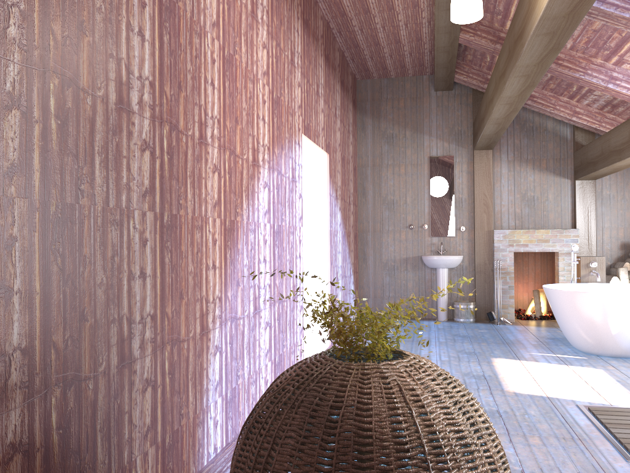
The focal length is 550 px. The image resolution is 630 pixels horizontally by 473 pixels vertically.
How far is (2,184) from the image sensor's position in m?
1.53

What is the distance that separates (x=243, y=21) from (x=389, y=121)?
5.05m

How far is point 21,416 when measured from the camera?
1591 millimetres

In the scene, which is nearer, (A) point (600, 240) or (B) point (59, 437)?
(B) point (59, 437)

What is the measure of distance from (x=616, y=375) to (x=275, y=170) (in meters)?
3.35

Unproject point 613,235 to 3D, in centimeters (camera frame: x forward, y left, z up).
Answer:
(762, -416, 1)

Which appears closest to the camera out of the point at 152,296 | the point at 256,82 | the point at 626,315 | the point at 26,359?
the point at 26,359

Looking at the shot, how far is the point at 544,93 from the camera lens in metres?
7.16

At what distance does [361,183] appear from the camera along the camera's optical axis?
8353 millimetres

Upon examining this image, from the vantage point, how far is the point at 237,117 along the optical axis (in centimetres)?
336

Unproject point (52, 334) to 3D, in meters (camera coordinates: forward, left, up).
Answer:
(1.72, 0.83, -0.31)

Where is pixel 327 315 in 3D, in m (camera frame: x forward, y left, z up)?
(2.00, -0.05, -0.29)

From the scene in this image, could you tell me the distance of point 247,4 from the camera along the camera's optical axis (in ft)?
11.7

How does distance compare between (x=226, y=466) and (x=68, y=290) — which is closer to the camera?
(x=68, y=290)

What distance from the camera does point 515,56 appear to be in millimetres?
4081

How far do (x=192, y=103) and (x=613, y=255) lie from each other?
6.89 metres

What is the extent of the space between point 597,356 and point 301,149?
139 inches

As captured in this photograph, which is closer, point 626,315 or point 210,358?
point 210,358

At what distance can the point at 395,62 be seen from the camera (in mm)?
7569

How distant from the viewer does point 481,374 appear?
15.4 feet

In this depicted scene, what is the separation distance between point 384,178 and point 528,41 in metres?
4.70

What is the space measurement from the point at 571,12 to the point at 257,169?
7.00 ft

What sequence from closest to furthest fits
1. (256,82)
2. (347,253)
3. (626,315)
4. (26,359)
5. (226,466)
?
(26,359)
(226,466)
(256,82)
(626,315)
(347,253)
